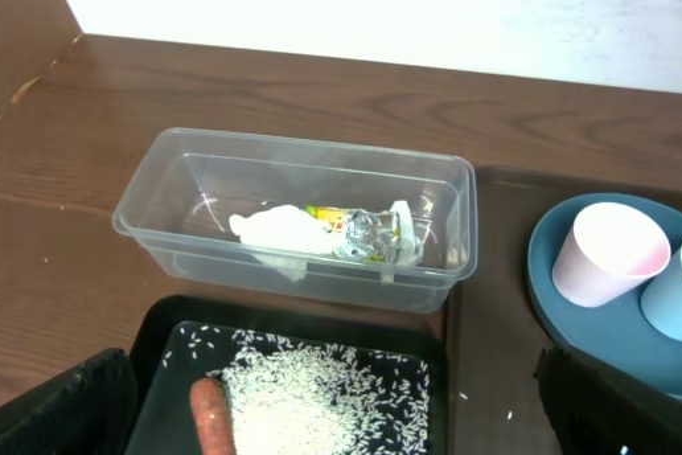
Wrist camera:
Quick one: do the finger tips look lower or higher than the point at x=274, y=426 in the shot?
higher
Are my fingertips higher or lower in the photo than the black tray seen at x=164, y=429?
higher
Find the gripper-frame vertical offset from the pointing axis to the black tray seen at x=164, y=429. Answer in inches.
9.8 inches down
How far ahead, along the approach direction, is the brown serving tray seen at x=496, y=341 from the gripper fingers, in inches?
about 9.4 inches
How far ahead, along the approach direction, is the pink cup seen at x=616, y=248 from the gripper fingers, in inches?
about 10.2 inches
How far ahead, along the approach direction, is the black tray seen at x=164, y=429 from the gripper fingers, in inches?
about 6.9 inches
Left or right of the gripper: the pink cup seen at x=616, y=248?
right
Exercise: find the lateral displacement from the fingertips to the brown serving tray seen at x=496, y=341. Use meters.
0.152 meters to the right
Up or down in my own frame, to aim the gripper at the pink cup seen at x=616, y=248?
down
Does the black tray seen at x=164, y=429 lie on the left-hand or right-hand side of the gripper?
left
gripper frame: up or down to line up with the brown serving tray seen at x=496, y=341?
down
